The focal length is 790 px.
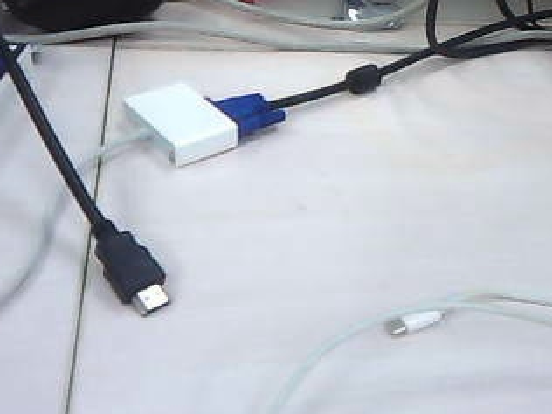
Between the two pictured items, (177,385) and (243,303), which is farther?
(243,303)

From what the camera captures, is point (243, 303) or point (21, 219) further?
point (21, 219)

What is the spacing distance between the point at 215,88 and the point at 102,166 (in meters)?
0.108

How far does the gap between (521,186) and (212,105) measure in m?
0.181

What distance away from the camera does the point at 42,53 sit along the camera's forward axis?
0.530 m

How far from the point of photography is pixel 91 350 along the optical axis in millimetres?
328

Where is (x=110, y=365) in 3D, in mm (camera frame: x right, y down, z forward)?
(-64, 61, 322)

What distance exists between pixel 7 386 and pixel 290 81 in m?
0.277

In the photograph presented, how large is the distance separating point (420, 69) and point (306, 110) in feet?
0.346

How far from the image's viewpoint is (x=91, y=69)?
20.30 inches

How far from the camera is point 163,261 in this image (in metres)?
0.372

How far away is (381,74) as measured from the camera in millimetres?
520

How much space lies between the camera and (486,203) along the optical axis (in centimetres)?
41.9

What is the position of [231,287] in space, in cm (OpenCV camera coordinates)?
(-2.0, 3.6, 36.0)

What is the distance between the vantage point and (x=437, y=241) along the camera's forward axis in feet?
1.284

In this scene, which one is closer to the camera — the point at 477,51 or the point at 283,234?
the point at 283,234

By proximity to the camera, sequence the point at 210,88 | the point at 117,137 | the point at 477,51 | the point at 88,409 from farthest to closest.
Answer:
the point at 477,51 > the point at 210,88 > the point at 117,137 > the point at 88,409

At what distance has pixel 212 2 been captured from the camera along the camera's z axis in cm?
61.0

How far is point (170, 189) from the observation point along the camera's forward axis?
41.6 centimetres

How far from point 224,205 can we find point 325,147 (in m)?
0.081

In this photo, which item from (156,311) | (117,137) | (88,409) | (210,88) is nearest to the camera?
(88,409)

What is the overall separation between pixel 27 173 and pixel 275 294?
0.152 metres

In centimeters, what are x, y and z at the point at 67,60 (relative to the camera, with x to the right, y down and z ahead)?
(-13.4, -9.5, 52.3)
